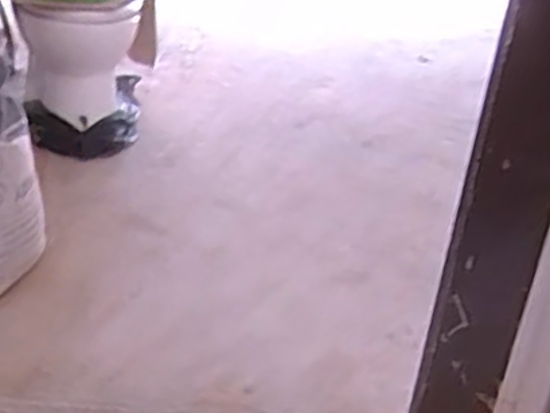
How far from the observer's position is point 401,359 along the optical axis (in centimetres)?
163.5

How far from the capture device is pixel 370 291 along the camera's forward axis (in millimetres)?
1859

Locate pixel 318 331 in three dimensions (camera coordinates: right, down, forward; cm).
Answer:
(8.6, 26.6, 170.0)

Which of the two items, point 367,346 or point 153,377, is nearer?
point 153,377

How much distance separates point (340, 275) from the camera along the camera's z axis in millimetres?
1923

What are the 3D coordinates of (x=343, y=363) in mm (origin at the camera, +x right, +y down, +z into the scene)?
(130, 312, 1594)

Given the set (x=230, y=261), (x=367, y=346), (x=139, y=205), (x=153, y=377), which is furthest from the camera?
(x=139, y=205)

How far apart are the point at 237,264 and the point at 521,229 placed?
1.405 metres

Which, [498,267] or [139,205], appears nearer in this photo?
[498,267]

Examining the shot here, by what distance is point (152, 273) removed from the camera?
1860 millimetres

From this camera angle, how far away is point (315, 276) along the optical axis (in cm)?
190.0

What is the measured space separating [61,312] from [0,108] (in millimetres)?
466

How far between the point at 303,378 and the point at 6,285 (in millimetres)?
640

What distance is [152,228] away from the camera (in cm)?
204.2

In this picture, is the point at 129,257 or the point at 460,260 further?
the point at 129,257

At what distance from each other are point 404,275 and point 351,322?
258 mm

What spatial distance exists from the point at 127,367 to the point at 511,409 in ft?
3.732

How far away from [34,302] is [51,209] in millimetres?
472

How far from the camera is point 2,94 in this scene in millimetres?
1615

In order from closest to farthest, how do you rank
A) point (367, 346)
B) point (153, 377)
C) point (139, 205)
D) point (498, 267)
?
point (498, 267)
point (153, 377)
point (367, 346)
point (139, 205)

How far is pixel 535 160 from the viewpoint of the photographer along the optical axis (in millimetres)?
498

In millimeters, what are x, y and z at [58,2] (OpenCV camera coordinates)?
(-634, -598, 2231)

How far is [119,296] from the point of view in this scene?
1.774 m
